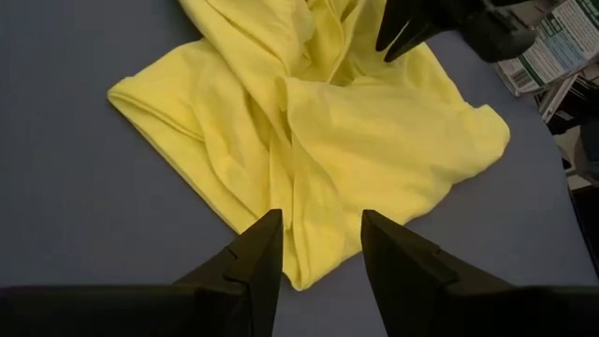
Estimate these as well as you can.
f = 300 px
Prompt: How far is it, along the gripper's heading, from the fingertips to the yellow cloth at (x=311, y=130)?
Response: ~12.1 cm

